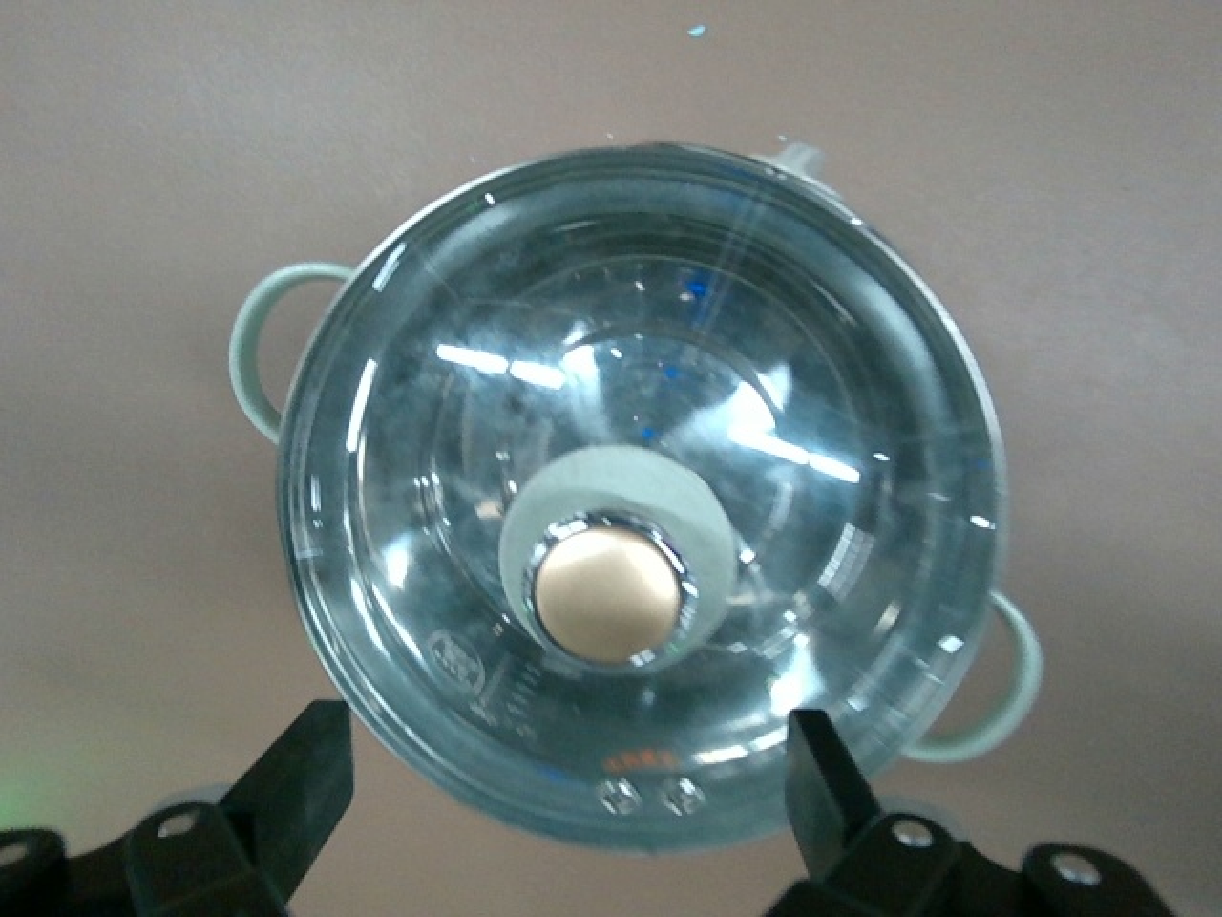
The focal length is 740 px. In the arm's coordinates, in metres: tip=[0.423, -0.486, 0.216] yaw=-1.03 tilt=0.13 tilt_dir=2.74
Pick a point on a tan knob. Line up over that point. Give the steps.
Tan knob: pixel (608, 600)
Spot straight below the gripper: (640, 518)
Error right in the image ≈ 0.006 m, after correcting for the viewing angle (in raw pixels, the point is left of the landing spot)
Error up in the image ≈ 0.026 m, after correcting for the viewing angle (in raw pixels, the point is below the landing spot)
Image right, in the arm's axes = (cos(yaw), sin(yaw)) = (cos(-1.03), sin(-1.03)) = (0.515, -0.857)
Image up, in the arm's axes = (-sin(yaw), cos(yaw)) = (0.857, 0.515)
Move = error right · image right + error up · image up = 0.006 · (0.515, -0.857) + 0.026 · (0.857, 0.515) = (0.025, 0.008) m
Goal = tip + move = (0.423, -0.486) + (0.025, 0.008) = (0.448, -0.478) m
Length of the move = √(0.025² + 0.008²) = 0.026 m
Lined up already (within 0.02 m)? 0.026 ≥ 0.02, so no
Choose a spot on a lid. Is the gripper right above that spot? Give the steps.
Lid: pixel (642, 453)
Spot straight below the gripper: (640, 518)
Error right in the image ≈ 0.014 m
Error up in the image ≈ 0.058 m
Image right, in the arm's axes = (cos(yaw), sin(yaw)) = (cos(-1.03), sin(-1.03)) = (0.515, -0.857)
Image up, in the arm's axes = (-sin(yaw), cos(yaw)) = (0.857, 0.515)
Move = error right · image right + error up · image up = 0.014 · (0.515, -0.857) + 0.058 · (0.857, 0.515) = (0.057, 0.018) m
Goal = tip + move = (0.423, -0.486) + (0.057, 0.018) = (0.480, -0.468) m
Length of the move = √(0.057² + 0.018²) = 0.060 m
Lined up (within 0.02 m)? 0.060 ≥ 0.02, so no
